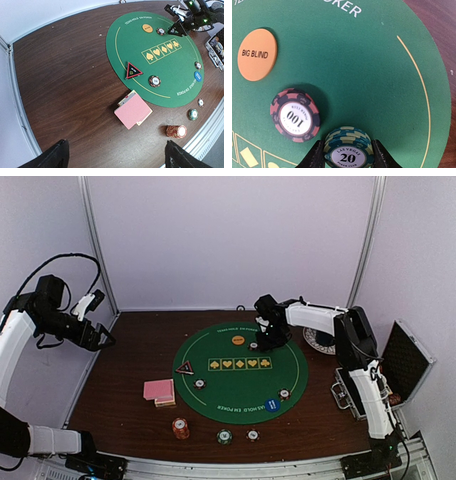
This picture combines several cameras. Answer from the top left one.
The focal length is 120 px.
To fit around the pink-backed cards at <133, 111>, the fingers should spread 4 inches.
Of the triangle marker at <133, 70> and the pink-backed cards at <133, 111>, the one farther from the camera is the triangle marker.
